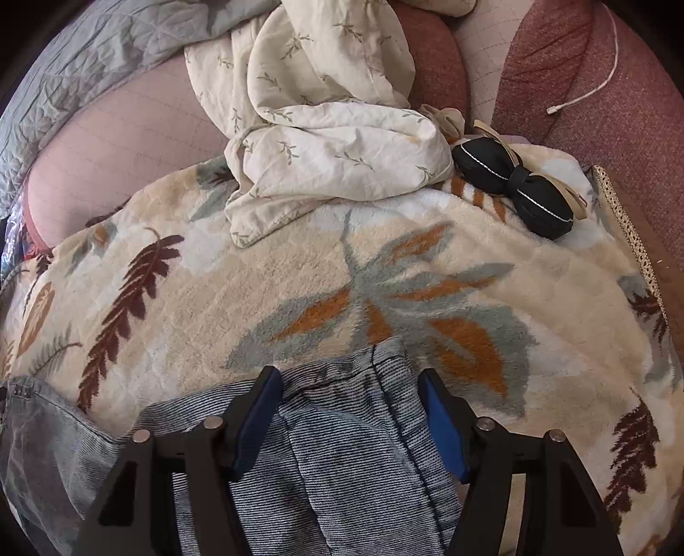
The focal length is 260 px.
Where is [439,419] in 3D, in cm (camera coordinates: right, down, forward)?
(3.3, 4.2, 8.2)

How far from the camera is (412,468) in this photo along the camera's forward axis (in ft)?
0.308

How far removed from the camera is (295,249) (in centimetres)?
16.5

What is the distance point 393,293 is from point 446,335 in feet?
0.122

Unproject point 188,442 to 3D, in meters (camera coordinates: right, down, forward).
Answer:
(-0.048, 0.043, 0.061)

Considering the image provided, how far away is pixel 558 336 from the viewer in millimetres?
114

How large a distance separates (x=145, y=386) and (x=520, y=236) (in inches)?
10.56

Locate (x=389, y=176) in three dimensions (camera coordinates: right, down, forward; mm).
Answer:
(29, -84, 163)

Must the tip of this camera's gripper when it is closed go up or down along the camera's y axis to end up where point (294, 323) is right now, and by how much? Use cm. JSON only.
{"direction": "up", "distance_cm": 2.5}

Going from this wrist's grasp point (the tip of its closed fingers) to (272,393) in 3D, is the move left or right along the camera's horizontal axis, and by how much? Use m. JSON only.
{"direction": "left", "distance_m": 0.030}

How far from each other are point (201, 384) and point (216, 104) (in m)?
0.250

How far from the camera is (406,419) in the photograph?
0.337 feet

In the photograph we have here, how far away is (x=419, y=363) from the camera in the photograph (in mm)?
123

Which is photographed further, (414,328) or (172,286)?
(172,286)

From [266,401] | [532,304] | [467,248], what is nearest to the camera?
[266,401]

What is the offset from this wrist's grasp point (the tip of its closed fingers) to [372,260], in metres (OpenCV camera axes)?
(0.015, -0.061, 0.025)

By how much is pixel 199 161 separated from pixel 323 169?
6.92 inches

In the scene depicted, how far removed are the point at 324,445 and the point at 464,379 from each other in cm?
7.4

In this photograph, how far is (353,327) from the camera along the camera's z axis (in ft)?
0.446

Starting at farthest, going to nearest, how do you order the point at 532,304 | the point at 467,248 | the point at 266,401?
1. the point at 467,248
2. the point at 532,304
3. the point at 266,401

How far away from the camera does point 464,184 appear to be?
0.173 metres

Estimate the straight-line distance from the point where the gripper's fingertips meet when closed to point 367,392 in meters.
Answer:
0.020

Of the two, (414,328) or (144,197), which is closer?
(414,328)

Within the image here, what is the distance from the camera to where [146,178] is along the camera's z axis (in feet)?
0.730

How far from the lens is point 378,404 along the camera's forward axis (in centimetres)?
10.9

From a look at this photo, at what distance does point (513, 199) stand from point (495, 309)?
0.304 ft

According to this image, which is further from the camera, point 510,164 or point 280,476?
point 510,164
